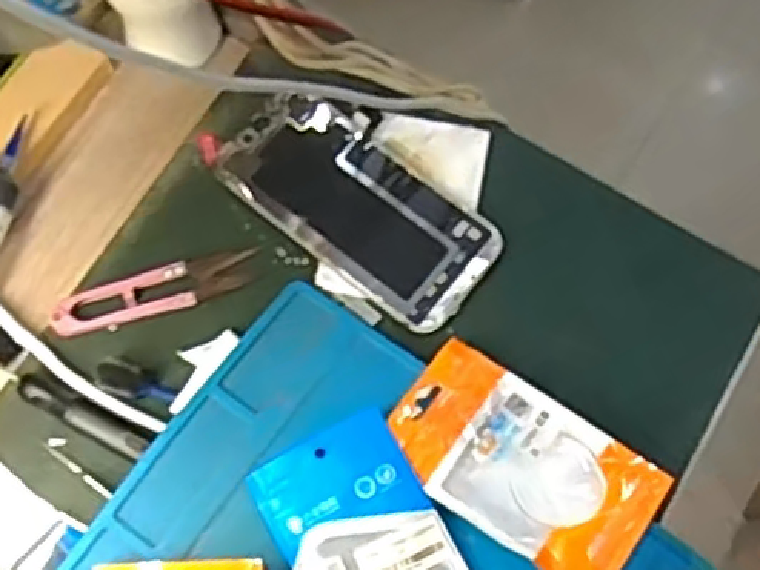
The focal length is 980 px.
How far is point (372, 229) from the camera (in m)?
0.505
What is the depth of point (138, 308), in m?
0.483
